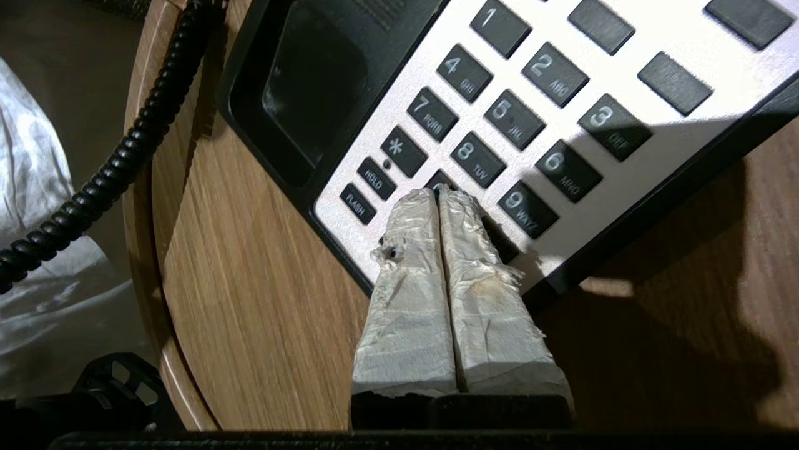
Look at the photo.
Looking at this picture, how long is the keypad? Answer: I'd put the keypad at 1.5 centimeters.
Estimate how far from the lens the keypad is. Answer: Somewhere near 11.0 centimeters.
